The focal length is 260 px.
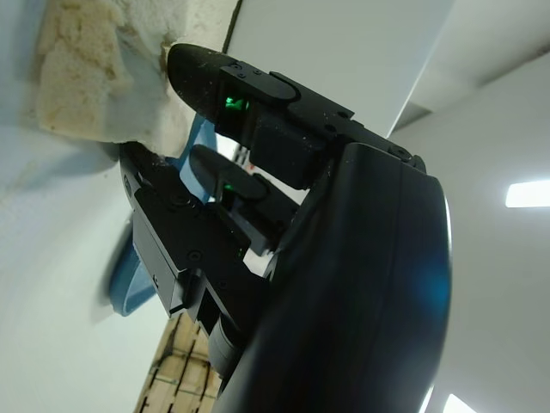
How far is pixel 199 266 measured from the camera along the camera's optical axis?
2.76 inches

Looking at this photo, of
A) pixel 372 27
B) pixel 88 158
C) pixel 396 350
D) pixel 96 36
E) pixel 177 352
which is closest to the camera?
pixel 396 350

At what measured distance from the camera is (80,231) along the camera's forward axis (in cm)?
11.9

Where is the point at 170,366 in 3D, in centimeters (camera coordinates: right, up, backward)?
(-106.0, -180.0, -283.2)

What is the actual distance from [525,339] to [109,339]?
94.57 inches

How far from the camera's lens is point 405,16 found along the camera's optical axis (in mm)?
203

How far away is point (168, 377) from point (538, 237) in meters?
3.532

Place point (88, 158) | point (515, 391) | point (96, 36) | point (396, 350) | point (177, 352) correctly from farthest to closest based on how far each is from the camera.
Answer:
1. point (177, 352)
2. point (515, 391)
3. point (88, 158)
4. point (96, 36)
5. point (396, 350)

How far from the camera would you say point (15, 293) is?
0.092 m

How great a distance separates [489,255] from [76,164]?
2789mm

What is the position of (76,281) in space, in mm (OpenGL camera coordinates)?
(-99, -41, -134)

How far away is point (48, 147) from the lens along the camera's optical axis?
8.3 centimetres

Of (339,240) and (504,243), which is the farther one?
(504,243)

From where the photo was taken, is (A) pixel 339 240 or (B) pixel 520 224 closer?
(A) pixel 339 240

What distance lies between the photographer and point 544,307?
5.117 ft

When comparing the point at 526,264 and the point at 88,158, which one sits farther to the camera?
the point at 526,264

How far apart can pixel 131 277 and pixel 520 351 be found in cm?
243.3

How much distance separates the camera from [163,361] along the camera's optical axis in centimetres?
284.1

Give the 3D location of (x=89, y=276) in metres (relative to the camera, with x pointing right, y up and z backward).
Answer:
(-0.100, -0.041, -0.146)

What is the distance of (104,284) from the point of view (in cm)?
17.0

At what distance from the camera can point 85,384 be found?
0.207 metres

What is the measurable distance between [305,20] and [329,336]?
22.8 cm

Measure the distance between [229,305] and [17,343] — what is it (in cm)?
10.5
